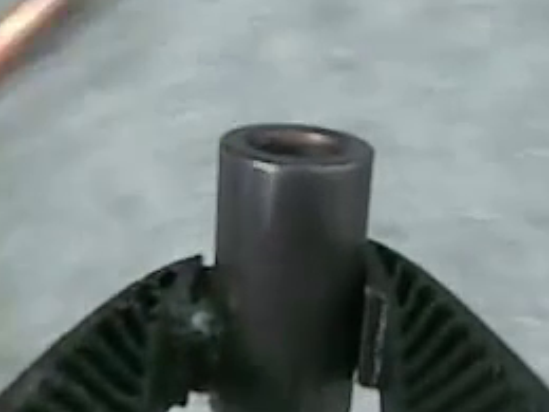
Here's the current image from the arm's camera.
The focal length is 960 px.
Depth-wise, of the upright black sleeve @ [292, 210] and point [188, 68], the nearer is the upright black sleeve @ [292, 210].
From the camera's viewpoint, the closer of point [279, 119] and point [317, 391] is point [317, 391].
From the viewpoint of this photo, point [87, 231] is 274 millimetres away.
The estimated depth of point [419, 127] from the camera is 257 millimetres.
The Euclidean distance from point [279, 119] to the upright black sleeve @ [292, 210] measures 150 millimetres.
From the viewpoint of this photo, point [547, 148] is 254 millimetres away.
The estimated depth of point [212, 155] from the camera is 266 millimetres.
The distance of point [212, 155] from point [547, 148] is about 91 millimetres.
